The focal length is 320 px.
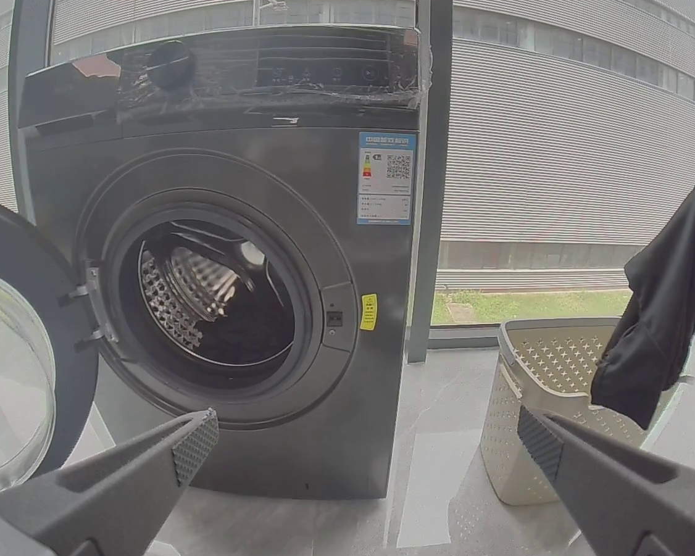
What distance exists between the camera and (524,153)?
3.047 ft

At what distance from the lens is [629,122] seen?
86.7 centimetres

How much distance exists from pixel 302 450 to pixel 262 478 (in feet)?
0.431

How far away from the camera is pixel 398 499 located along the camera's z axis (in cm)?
62.1

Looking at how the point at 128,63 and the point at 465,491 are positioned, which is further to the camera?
the point at 465,491

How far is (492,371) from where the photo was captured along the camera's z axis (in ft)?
3.341

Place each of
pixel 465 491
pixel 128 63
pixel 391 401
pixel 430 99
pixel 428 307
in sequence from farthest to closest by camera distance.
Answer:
pixel 428 307, pixel 430 99, pixel 465 491, pixel 391 401, pixel 128 63

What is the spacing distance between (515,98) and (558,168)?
29.3cm

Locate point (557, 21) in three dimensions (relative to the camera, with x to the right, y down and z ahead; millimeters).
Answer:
(692, -841, 737)

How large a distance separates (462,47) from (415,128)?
0.750 m

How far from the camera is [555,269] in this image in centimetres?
111.3

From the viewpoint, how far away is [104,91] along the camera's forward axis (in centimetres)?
31.2

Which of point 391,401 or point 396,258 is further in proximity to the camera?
point 391,401

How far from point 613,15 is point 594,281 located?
1.059 m

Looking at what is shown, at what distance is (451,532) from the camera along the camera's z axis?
1.767 feet

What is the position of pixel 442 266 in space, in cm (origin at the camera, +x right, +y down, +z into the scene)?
(33.3, -3.7, 110.4)

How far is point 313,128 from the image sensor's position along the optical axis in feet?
1.114

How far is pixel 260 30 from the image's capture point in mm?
302

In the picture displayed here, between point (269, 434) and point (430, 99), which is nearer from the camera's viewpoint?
point (269, 434)

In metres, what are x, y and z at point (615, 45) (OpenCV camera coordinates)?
(0.972, -0.828, 0.753)

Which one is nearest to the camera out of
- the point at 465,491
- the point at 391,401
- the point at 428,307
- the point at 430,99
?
the point at 391,401

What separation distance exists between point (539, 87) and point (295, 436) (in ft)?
3.899

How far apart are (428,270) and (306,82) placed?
73.2cm
